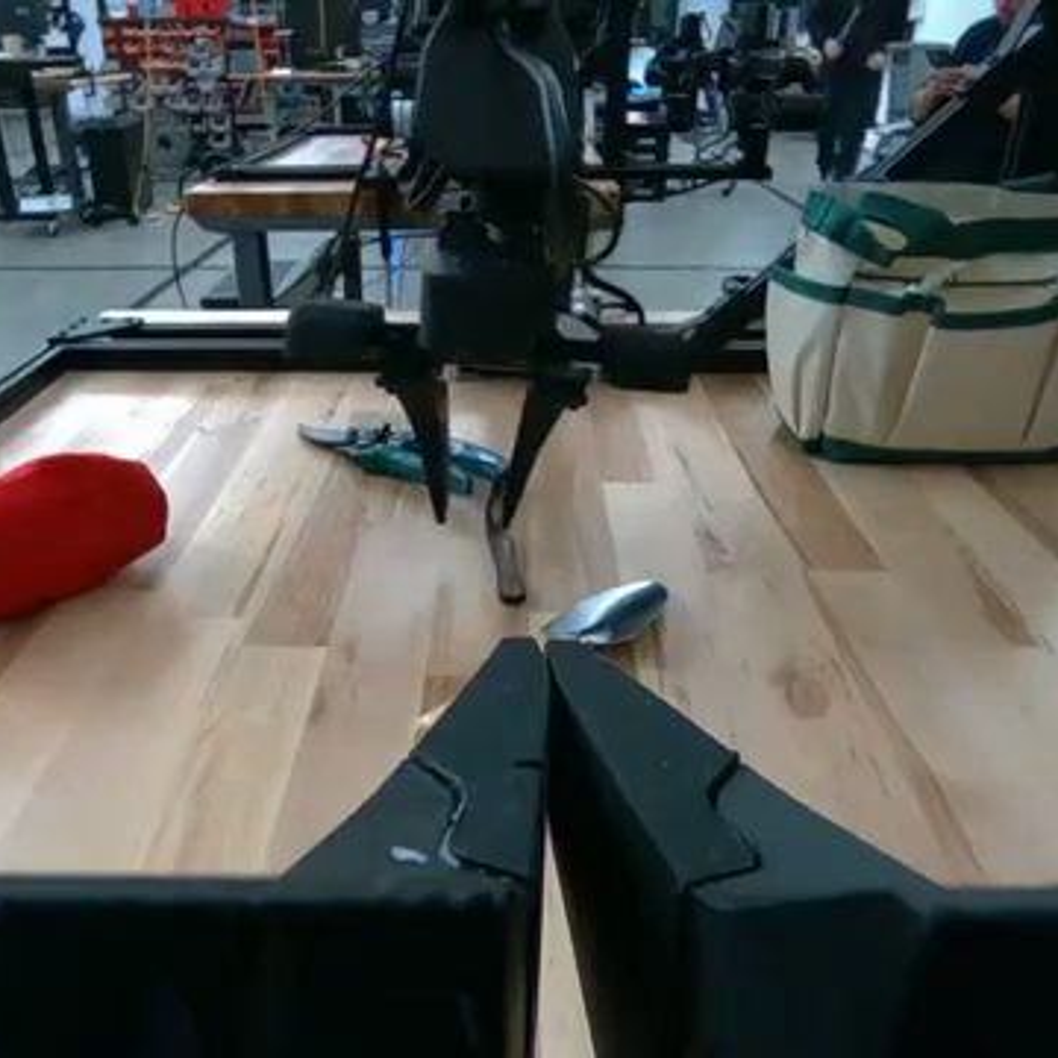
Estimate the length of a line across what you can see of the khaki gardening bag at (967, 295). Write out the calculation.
Real size: about 15.5 cm
Edges: (965, 456), (970, 185)
Size in pixels = sqrt((970 - 965)^2 + (456 - 185)^2) = 271 px
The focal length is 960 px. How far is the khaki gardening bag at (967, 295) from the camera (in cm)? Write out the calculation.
Depth = focal length * real size / size in pixels = 960 * 15.5 / 271 = 54.9 cm
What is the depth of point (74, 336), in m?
0.780
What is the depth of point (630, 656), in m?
0.410
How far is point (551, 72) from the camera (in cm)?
37.3
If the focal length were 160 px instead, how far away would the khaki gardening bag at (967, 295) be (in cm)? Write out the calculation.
Depth = focal length * real size / size in pixels = 160 * 15.5 / 271 = 9.2 cm
